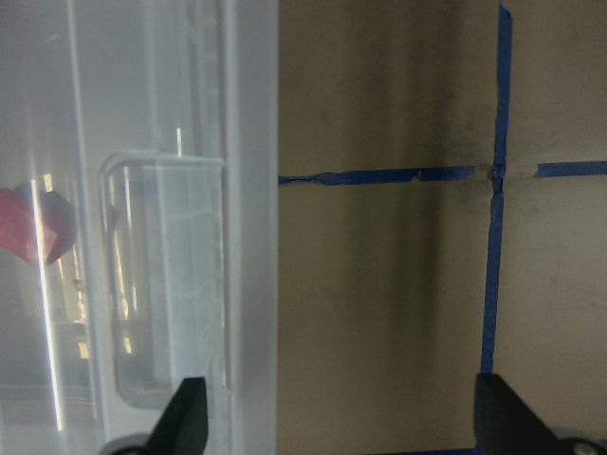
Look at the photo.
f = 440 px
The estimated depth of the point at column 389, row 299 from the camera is 34 centimetres.
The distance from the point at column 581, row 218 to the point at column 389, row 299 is 16 centimetres.
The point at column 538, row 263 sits 34 centimetres from the camera.
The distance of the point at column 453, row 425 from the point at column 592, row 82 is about 29 centimetres.
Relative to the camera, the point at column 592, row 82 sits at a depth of 31 centimetres.
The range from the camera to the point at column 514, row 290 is 34 centimetres.
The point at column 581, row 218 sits 33 centimetres from the camera.
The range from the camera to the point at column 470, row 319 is 35 centimetres.
